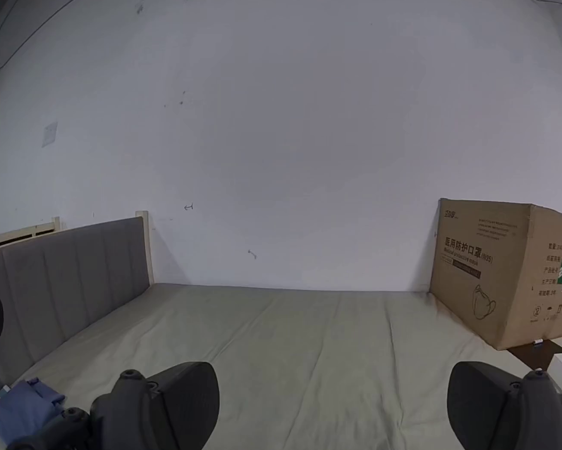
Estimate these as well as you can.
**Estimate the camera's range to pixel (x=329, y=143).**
42.3 in

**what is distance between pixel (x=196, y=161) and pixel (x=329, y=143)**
25.3 in

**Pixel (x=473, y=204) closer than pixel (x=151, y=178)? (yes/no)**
yes

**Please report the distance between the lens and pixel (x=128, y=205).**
48.4 in

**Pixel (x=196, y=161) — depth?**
45.8 in

